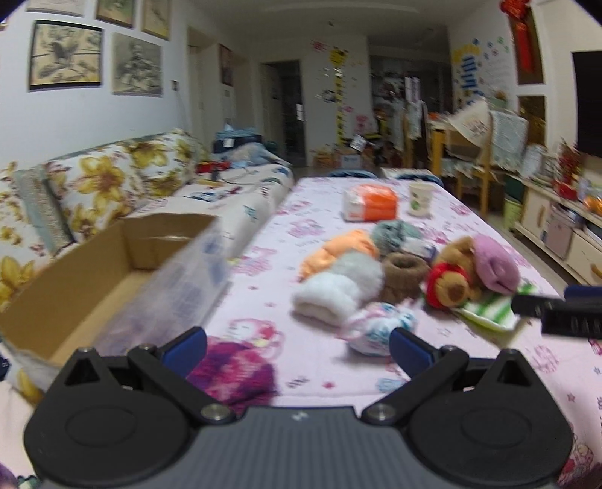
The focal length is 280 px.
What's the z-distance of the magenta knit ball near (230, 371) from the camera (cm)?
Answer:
around 19.9 cm
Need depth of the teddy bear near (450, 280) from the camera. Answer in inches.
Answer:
around 11.4 in
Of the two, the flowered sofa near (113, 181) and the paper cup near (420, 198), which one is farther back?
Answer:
the flowered sofa
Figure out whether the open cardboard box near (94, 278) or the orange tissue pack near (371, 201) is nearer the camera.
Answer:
the open cardboard box
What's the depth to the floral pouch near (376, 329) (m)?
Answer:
around 0.245 m
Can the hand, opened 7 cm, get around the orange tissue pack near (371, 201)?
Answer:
no
